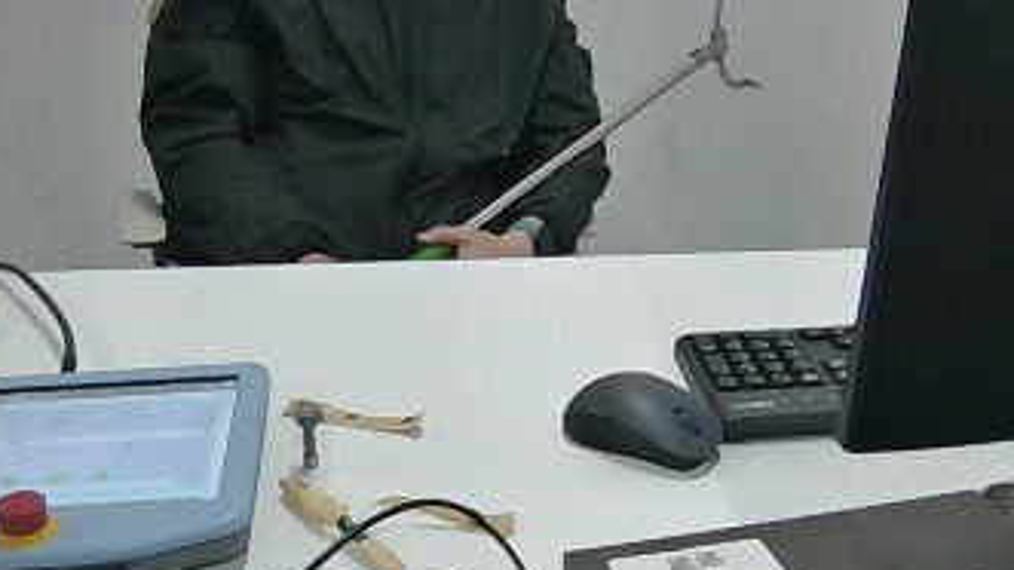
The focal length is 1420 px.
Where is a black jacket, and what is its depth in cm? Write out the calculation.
Location: (359, 78)
Opposite edges: (141, 113), (564, 12)
Span in pixels = √((564 − 141)² + (113 − 12)²) = 435 px
Real span ≈ 53.9 cm
Distance from the camera = focal length × real span / span in pixels = 1420 × 53.9 / 435 = 175.9 cm
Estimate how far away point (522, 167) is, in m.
1.749
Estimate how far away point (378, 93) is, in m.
1.663
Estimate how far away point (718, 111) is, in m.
2.444
